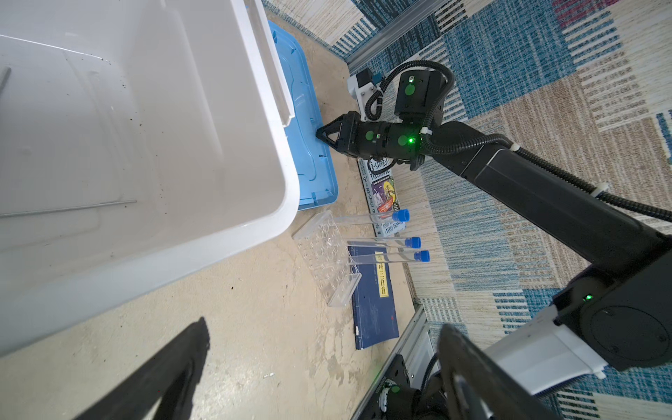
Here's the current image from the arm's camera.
Checking the illustrated book at pixel (383, 196) against the thin rod at pixel (69, 208), the one with less depth is the thin rod.
Comparing the rack at pixel (327, 261) and the spot at (69, 158), the smaller distance from the camera belongs to the spot at (69, 158).
The range from the camera to the spot at (167, 49) is 194 mm.
